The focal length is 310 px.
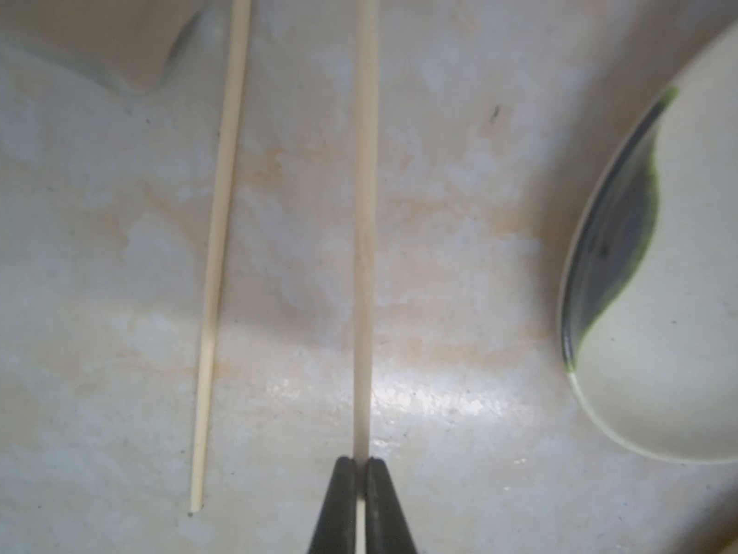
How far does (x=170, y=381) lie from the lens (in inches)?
4.52

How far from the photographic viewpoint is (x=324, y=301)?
113mm

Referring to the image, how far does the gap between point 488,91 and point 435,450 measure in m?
0.131

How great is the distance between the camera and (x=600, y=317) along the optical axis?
0.393 ft

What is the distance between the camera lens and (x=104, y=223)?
9.8 centimetres

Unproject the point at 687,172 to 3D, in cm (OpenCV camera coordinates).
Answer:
(10.2, -3.2, 10.8)

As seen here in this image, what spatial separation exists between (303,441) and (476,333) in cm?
8.3

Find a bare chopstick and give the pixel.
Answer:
[365, 240]

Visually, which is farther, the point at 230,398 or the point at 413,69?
the point at 230,398

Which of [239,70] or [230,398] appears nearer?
[239,70]

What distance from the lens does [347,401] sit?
125 mm

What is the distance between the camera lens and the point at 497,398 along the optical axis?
13.1 centimetres

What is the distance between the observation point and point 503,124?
10.3cm

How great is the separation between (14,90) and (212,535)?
0.572ft

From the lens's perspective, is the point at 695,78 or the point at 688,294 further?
the point at 688,294

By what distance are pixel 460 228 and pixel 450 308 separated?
0.091 feet

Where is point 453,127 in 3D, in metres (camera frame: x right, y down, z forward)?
(0.027, -0.044, 0.102)

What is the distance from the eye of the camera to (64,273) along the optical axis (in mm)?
100
